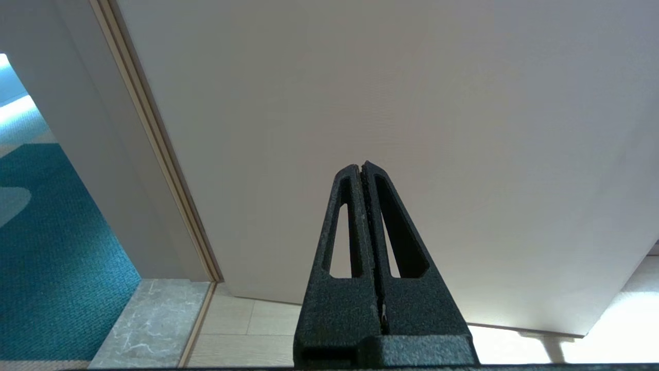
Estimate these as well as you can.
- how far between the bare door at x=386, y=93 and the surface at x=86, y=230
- I'd say 133.6 cm.
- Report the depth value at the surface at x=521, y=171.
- The camera is 59.5 cm from the surface at x=521, y=171.
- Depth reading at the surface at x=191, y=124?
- About 65.7 cm.
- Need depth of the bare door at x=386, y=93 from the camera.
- Depth: 55.1 cm.
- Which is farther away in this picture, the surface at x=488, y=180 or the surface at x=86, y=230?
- The surface at x=86, y=230 is more distant.
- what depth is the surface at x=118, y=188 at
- Estimated at 83.5 cm.
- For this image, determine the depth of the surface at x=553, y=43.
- It's roughly 46.6 cm from the lens.
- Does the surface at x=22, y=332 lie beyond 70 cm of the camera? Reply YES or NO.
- YES
